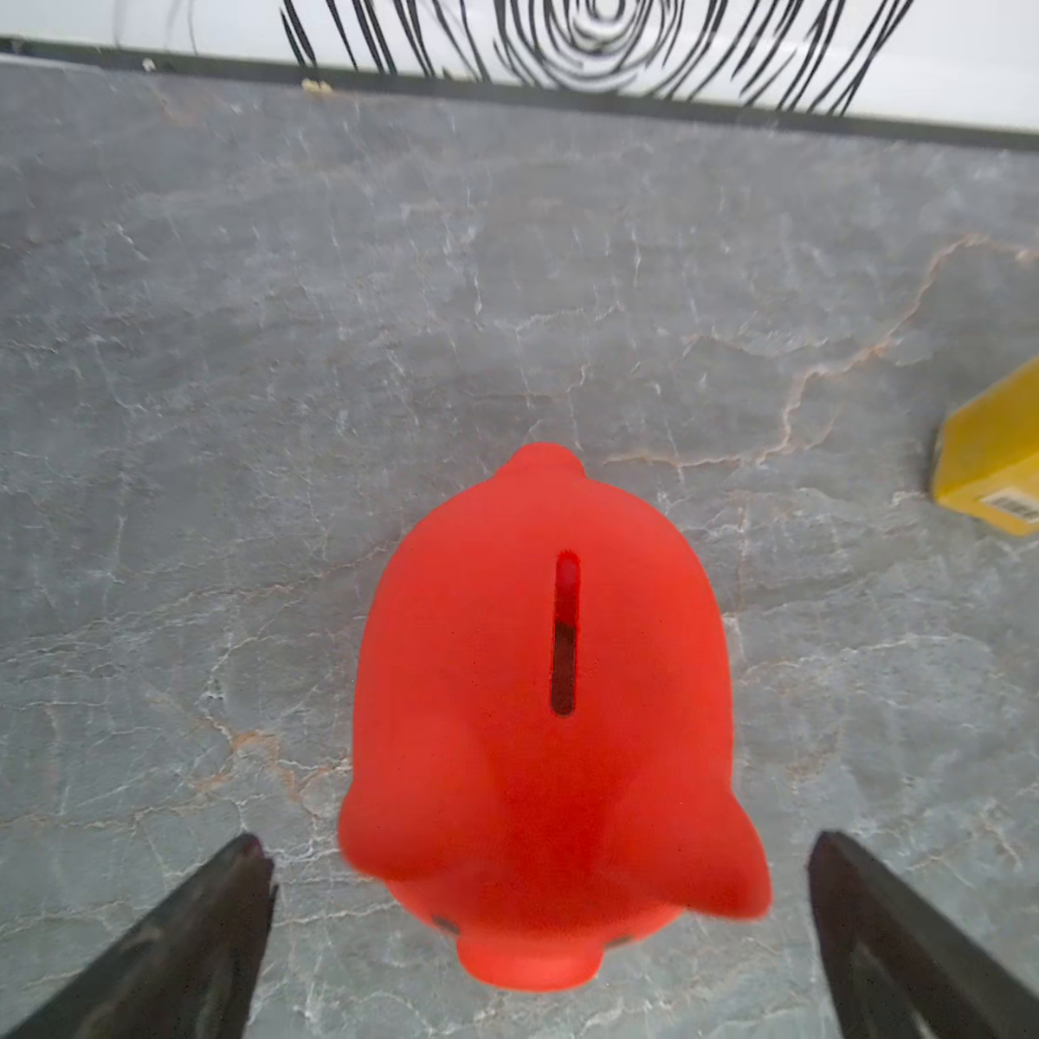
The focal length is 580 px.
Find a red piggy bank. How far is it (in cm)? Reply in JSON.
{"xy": [539, 813], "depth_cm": 11.1}
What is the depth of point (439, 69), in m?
0.318
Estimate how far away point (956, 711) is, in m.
0.223
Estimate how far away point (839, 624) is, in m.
0.229
